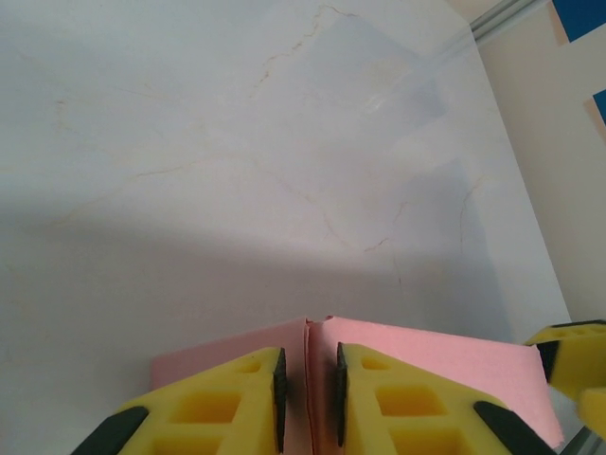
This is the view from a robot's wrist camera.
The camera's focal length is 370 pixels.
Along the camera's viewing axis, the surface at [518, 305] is 43.5cm out.
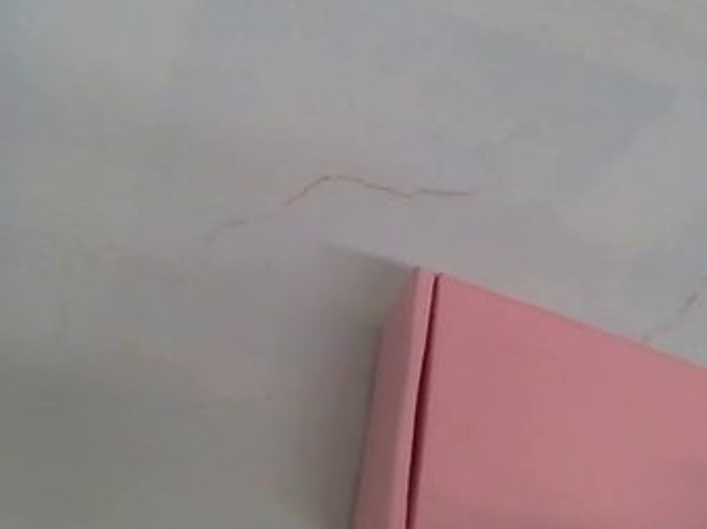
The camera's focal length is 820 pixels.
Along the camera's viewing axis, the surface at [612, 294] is 37.0cm out.
